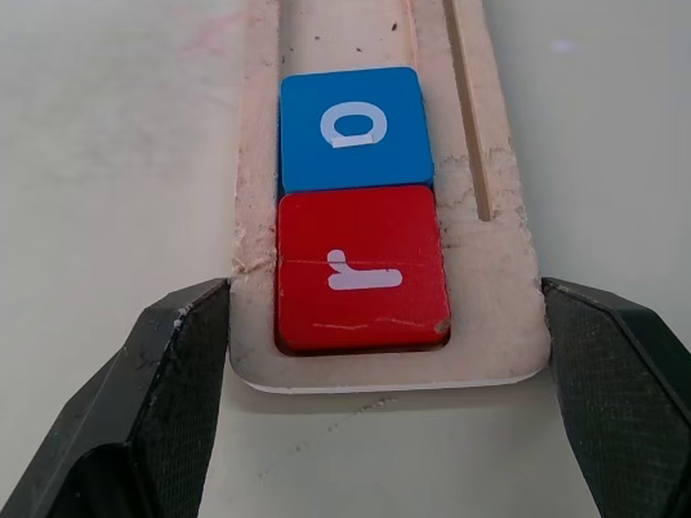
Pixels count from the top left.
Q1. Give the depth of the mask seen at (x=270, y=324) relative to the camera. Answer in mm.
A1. can't see any mask

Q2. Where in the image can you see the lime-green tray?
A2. not found

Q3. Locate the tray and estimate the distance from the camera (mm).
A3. (x=493, y=268), 99 mm

